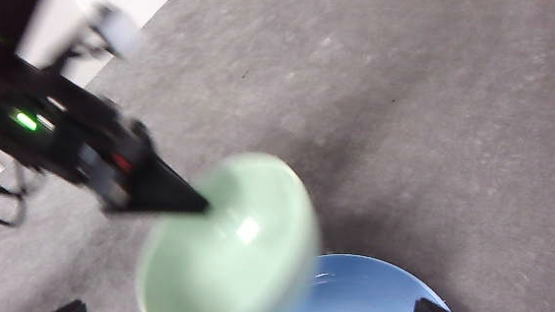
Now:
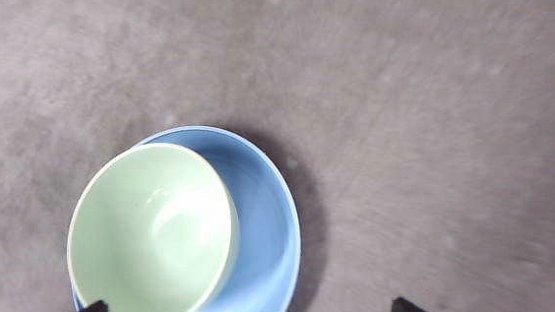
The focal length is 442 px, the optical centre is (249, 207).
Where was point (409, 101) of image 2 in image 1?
[426, 210]
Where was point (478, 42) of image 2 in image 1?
[478, 170]
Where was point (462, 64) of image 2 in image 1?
[466, 185]
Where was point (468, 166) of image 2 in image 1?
[477, 258]
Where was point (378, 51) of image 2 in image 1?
[399, 175]
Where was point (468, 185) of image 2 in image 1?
[478, 272]
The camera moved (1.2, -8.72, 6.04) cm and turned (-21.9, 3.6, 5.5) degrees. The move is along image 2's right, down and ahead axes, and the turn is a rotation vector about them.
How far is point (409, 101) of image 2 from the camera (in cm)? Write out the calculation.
Match in image 1: (426, 210)
Lens distortion: small
Corrected for the turn = (426, 210) rotated by (21.9, -3.6, -5.5) degrees = (398, 18)
Shift in y = 18 - 101 = -83 px
Pixels from centre = 18 - 207 = -189 px
Depth = (focal length * move down - pixels from centre * move ahead) / shift = (442 * (-8.72) - (-189) * 6.04) / (-83) = (-3854.24 - (-1141.56)) / (-83) = -2712.68 / (-83) = 32.7 cm
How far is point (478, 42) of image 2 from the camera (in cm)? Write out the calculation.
Match in image 1: (478, 170)
Lens distortion: small
Corrected for the turn = (478, 170) rotated by (21.9, -3.6, -5.5) degrees = (456, -35)
Shift in y = -35 - 42 = -77 px
Pixels from centre = -35 - 207 = -242 px
Depth = (focal length * move down - pixels from centre * move ahead) / shift = (442 * (-8.72) - (-242) * 6.04) / (-77) = (-3854.24 - (-1461.68)) / (-77) = -2392.56 / (-77) = 31.1 cm
